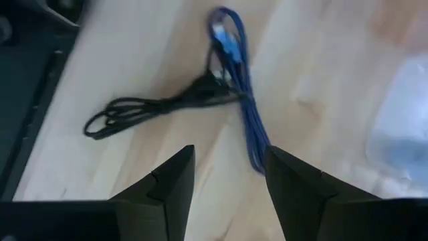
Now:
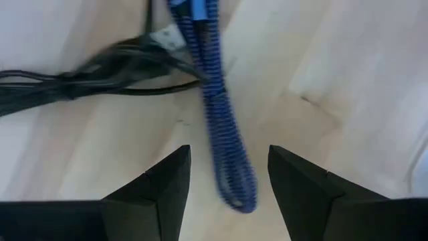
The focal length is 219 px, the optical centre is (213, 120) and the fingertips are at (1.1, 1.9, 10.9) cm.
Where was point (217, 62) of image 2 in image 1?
[249, 86]
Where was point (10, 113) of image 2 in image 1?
[131, 126]
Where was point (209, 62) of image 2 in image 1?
[246, 86]
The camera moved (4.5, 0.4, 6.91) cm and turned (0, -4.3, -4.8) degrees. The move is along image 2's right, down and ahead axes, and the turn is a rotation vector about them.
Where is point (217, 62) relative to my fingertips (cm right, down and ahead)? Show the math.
Same point in image 1: (249, 86)
Lens distortion: small
With the camera's turn undone = (249, 86) rotated by (0, 4.3, 4.8) degrees = (269, 89)
Disparity in x = 269 - 217 = 52 px
Pixels from centre = 269 - 213 = 56 px
Depth = (focal length · move right - pixels from centre · move ahead) / disparity = (219 · 4.5 - 56 · 6.91) / 52 = (985.5 - 386.96) / 52 = 598.54 / 52 = 11.5 cm
Right of the camera = (x - centre x) · depth / focal length = (217 - 213) · 11.5 / 219 = 0.2 cm
Down from the camera = (y - centre y) · depth / focal length = (62 - 120) · 11.5 / 219 = -3.0 cm
Offset = (right, down, depth) - fingertips = (0.2, -3.0, 11.5) - (1.1, 1.9, 10.9) = (-0.9, -4.9, 0.6) cm
Would the fingertips close on that exact spot? no
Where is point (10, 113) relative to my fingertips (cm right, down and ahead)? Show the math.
Same point in image 1: (131, 126)
Lens distortion: small
With the camera's turn undone = (131, 126) rotated by (0, 4.3, 4.8) degrees = (149, 120)
Disparity in x = 149 - 10 = 139 px
Pixels from centre = 149 - 213 = -64 px
Depth = (focal length · move right - pixels from centre · move ahead) / disparity = (219 · 4.5 - (-64) · 6.91) / 139 = (985.5 - (-442.24)) / 139 = 1427.74 / 139 = 10.3 cm
Right of the camera ≈ -9.7 cm
Down from the camera ≈ -0.3 cm
Offset = (right, down, depth) - fingertips = (-9.7, -0.3, 10.3) - (1.1, 1.9, 10.9) = (-10.8, -2.2, -0.6) cm
Would the fingertips close on that exact spot? no
